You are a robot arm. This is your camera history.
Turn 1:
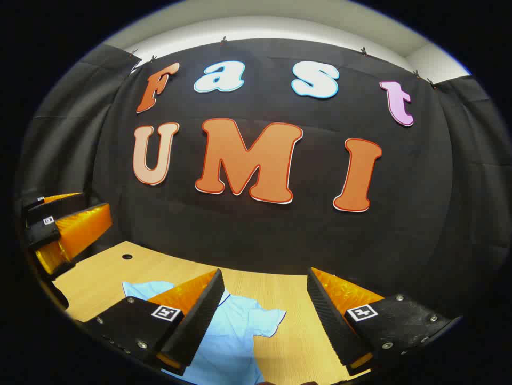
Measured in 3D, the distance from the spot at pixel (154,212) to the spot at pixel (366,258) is 0.958 metres.
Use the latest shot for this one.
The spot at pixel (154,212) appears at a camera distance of 0.663 metres.
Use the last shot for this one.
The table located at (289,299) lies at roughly 0.476 metres from the camera.
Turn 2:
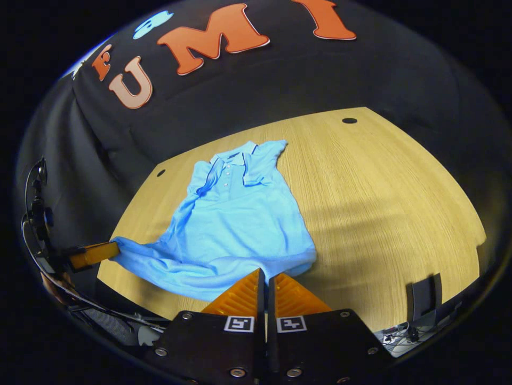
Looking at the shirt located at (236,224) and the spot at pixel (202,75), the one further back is the spot at pixel (202,75).
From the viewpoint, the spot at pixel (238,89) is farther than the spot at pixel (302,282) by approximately 0.329 metres.
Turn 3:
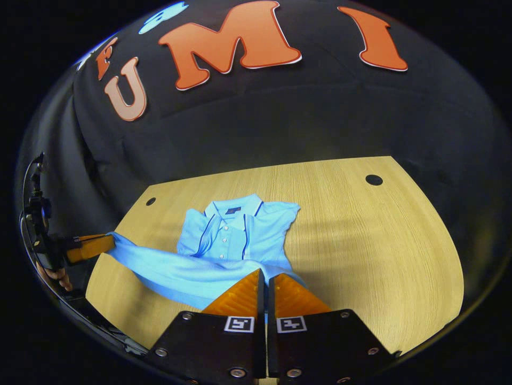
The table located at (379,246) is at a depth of 0.250 metres.
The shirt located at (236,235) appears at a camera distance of 0.374 metres.
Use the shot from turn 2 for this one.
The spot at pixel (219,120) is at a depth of 0.649 metres.
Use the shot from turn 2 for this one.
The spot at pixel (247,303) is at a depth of 0.085 metres.
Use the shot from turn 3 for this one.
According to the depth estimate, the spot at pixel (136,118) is 0.477 metres from the camera.
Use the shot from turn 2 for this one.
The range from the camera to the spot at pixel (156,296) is 0.237 metres.
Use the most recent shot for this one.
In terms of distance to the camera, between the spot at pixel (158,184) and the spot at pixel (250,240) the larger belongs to the spot at pixel (158,184).
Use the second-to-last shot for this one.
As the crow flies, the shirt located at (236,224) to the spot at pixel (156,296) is 0.243 metres.
